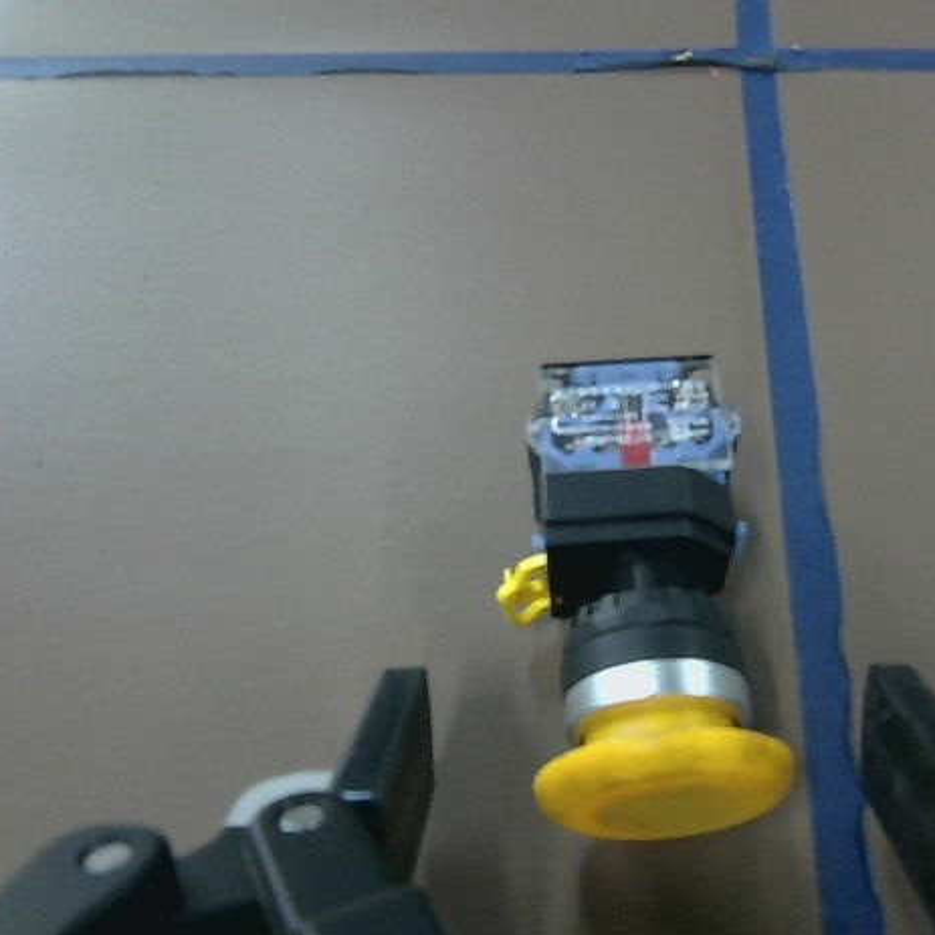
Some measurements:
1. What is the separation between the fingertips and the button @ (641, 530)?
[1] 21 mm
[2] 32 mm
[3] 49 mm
2
